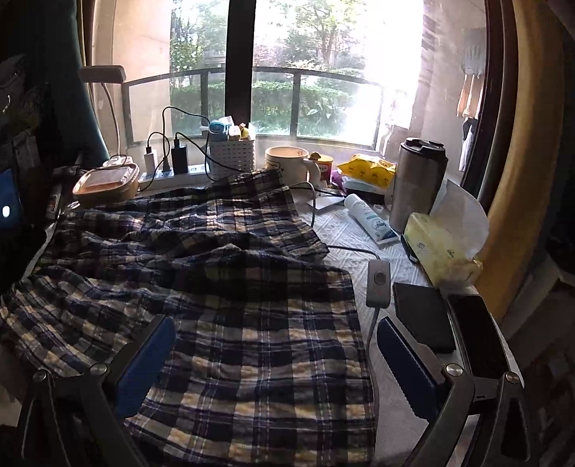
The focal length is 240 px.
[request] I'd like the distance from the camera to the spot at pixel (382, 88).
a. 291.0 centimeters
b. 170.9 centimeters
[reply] b
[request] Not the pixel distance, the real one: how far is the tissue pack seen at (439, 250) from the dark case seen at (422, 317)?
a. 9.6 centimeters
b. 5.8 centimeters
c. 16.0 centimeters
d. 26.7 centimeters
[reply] a
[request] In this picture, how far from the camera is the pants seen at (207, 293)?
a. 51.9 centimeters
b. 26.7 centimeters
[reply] b
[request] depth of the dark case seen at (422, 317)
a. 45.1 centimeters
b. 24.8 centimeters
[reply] b
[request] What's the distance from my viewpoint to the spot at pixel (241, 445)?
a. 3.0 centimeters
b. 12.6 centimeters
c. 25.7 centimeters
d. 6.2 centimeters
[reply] b
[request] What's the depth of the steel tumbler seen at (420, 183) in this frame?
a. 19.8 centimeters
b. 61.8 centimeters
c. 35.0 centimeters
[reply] c
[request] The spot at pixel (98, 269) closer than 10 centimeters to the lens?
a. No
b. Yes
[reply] a
